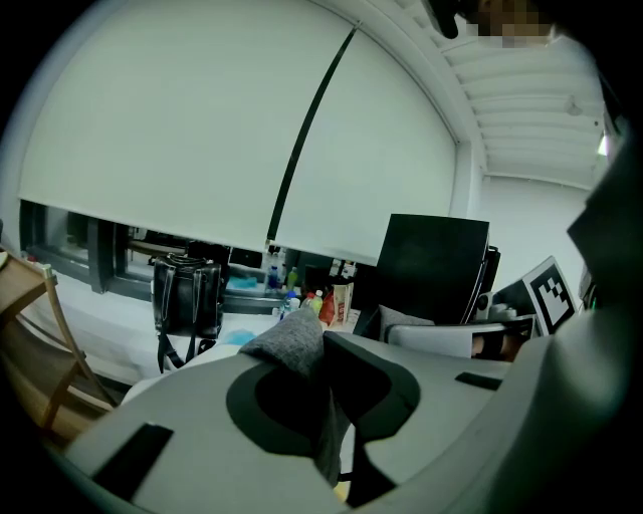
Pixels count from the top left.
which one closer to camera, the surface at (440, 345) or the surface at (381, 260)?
I'd say the surface at (440, 345).

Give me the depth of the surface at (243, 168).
18.7 inches.

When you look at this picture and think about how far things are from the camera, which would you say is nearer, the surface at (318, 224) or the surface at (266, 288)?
It's the surface at (318, 224).

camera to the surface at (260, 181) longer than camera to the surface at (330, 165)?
Nope.

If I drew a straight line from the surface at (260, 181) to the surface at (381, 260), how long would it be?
It's about 21.8 inches.

